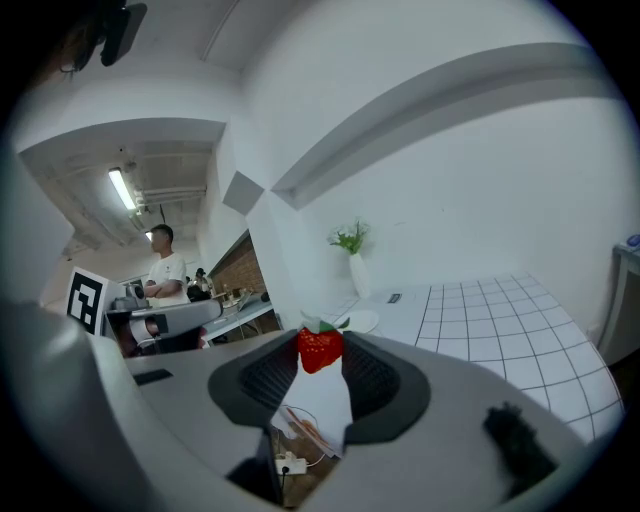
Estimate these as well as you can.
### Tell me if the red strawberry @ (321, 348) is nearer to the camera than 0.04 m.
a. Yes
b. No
b.

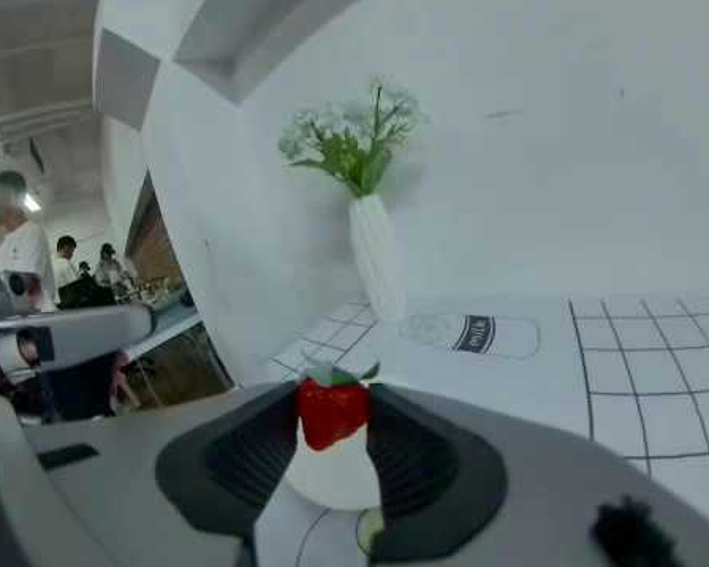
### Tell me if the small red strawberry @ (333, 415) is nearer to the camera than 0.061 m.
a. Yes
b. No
b.

